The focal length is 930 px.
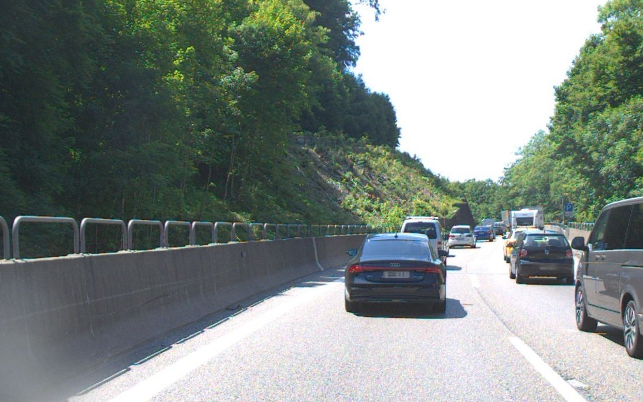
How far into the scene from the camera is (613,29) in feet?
240

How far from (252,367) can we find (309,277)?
17645 millimetres

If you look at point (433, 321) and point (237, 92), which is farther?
point (237, 92)

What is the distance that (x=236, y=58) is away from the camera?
66602 millimetres

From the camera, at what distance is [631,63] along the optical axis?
72.5 meters

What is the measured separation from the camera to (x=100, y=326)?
10.6 m

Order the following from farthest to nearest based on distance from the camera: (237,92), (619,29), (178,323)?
(619,29), (237,92), (178,323)

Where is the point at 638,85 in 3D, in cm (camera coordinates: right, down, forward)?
(2469, -855, 7186)

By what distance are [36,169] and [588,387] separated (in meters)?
31.6

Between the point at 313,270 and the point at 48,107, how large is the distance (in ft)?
43.1

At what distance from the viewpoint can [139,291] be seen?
486 inches

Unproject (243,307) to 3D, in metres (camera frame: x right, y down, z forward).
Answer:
(-1.45, 1.90, 17.50)

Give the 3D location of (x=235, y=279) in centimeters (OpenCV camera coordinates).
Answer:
(-175, 151, 1898)

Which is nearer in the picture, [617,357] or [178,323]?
[617,357]

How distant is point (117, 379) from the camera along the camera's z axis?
923 centimetres

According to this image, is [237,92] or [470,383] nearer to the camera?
[470,383]

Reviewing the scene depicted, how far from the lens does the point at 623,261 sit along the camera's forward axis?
11963 millimetres

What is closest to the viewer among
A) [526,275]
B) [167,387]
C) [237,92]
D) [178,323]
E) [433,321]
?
[167,387]

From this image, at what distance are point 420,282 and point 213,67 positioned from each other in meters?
51.9

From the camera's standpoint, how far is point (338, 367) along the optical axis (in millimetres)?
9954

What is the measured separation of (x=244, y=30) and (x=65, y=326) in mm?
68673

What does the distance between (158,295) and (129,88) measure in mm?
35756

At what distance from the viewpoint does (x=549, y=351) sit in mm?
11333
